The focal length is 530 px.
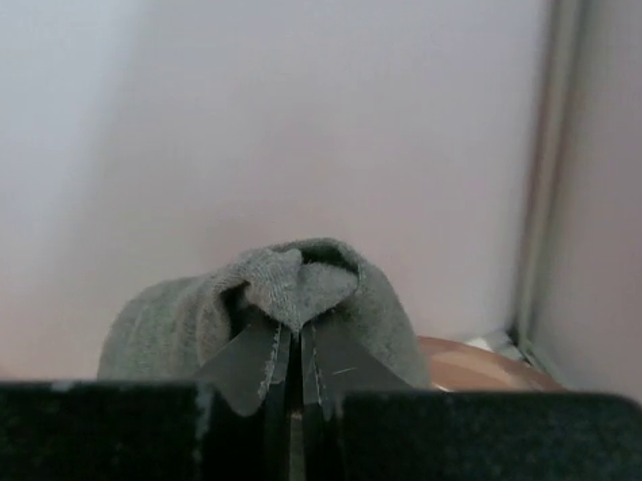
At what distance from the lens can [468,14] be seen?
0.455 metres

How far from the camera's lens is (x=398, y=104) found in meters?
0.493

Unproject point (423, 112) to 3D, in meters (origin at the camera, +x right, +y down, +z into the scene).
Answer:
(0.101, -0.124, 0.510)

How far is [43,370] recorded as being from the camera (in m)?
0.570

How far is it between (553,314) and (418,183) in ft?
1.011

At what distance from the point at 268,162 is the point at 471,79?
209mm

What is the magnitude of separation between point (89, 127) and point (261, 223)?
0.191m

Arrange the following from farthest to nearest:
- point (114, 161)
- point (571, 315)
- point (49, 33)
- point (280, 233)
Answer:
point (571, 315)
point (280, 233)
point (114, 161)
point (49, 33)

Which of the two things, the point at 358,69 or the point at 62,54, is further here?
the point at 358,69

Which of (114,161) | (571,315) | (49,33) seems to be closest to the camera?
(49,33)

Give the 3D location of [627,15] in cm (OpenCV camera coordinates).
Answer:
(25.3, -18.6, 43.4)

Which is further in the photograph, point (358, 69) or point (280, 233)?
point (280, 233)

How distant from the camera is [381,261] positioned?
0.634 m

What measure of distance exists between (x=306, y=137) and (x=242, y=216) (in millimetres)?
103

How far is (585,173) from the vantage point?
55.3 centimetres

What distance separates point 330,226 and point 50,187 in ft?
0.914

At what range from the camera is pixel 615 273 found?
564mm

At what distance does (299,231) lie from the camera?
0.559 meters

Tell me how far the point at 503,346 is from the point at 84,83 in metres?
0.631

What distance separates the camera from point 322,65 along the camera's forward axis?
0.442m

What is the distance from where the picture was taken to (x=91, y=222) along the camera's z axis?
1.530 ft

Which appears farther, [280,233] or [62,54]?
[280,233]

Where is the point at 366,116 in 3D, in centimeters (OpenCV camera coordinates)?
(4.5, -11.6, 49.1)
